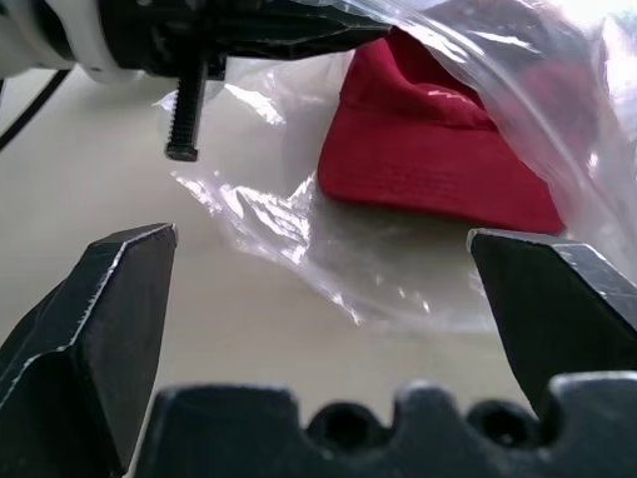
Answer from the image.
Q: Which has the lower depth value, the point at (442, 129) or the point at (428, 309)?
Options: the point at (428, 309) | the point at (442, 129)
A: the point at (428, 309)
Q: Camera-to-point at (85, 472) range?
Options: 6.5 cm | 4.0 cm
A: 6.5 cm
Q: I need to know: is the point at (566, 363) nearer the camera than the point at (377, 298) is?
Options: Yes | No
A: Yes
